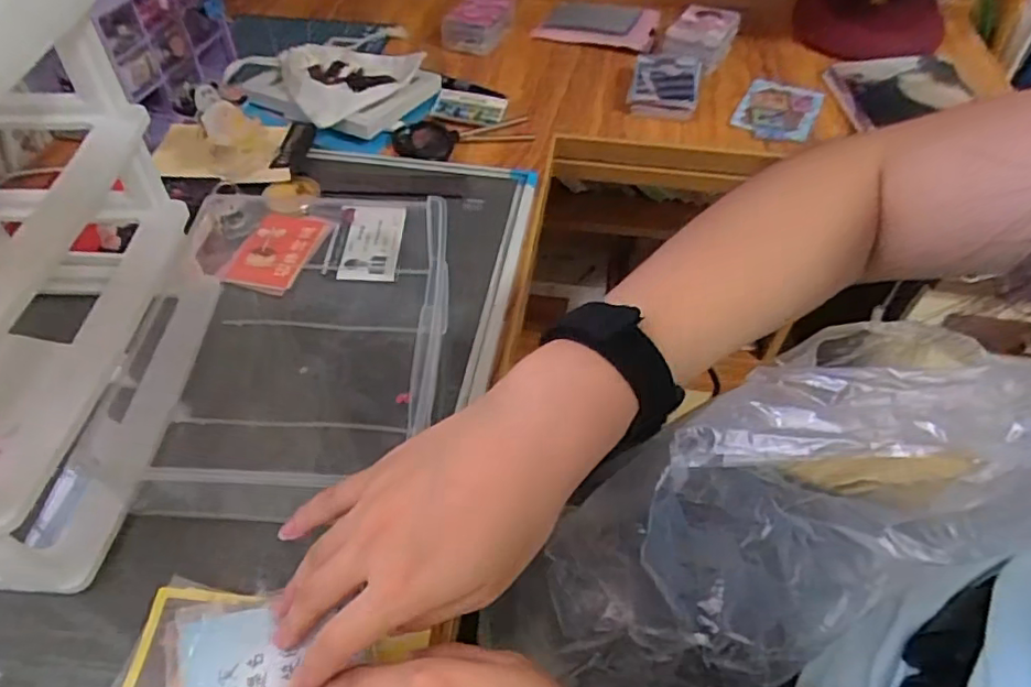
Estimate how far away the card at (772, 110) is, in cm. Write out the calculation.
Opposite edges: (737, 104), (815, 122)
Real size ≈ 8.1 cm
Apparent size = √((815 − 737)² + (122 − 104)²) = 80 px
Focal length ≈ 630 px
Distance from the camera = focal length × real size / apparent size = 630 × 8.1 / 80 = 63.8 cm
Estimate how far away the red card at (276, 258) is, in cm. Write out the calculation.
Opposite edges: (221, 280), (332, 223)
Real size ≈ 9.6 cm
Apparent size = √((332 − 221)² + (280 − 223)²) = 125 px
Distance from the camera = focal length × real size / apparent size = 630 × 9.6 / 125 = 48.4 cm
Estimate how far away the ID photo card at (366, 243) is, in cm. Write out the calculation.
Opposite edges: (371, 205), (371, 282)
Real size ≈ 6.0 cm
Apparent size = 282 − 205 = 77 px
Distance from the camera = focal length × real size / apparent size = 630 × 6.0 / 77 = 49.1 cm
